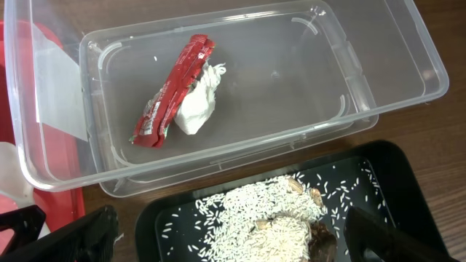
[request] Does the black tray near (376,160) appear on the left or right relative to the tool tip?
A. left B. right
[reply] B
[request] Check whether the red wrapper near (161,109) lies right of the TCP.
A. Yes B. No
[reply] B
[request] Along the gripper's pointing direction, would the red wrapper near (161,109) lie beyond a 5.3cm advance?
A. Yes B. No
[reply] A
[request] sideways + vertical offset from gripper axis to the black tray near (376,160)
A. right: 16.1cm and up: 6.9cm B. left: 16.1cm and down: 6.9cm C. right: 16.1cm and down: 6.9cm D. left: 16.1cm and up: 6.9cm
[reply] C
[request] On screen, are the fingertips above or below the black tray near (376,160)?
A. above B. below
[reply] B
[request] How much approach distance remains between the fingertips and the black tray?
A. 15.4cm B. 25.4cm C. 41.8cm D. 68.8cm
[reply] A
